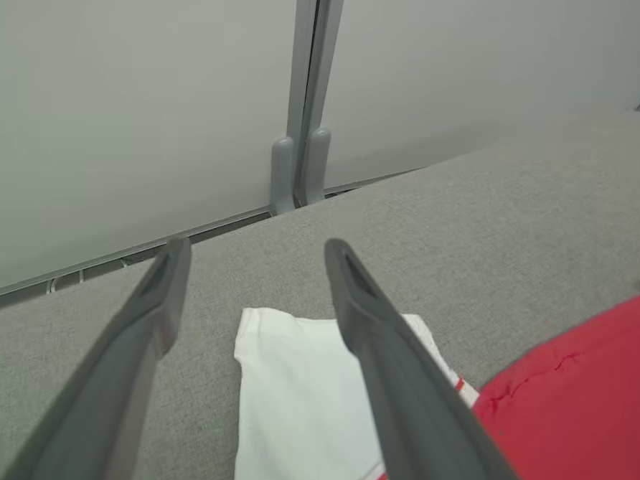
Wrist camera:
Let me know how far beyond the spot at (219, 23) the spot at (549, 29) sits along the viewing direction. Roughly 27.6 cm.
The spot at (194, 201) is how far from the spot at (219, 23)? Roughly 29.1 cm.
So how far away from us is the spot at (114, 130) in this picture? Roughly 42.1 cm.
I'm trying to figure out how much farther back the spot at (410, 19) is than the spot at (283, 278). Any idea? Roughly 23.1 cm.
Less than 40 cm between the lens and the spot at (167, 369)? Answer yes or no. Yes.
What's the distance from my viewpoint to the spot at (194, 201)? Roughly 58.4 cm.
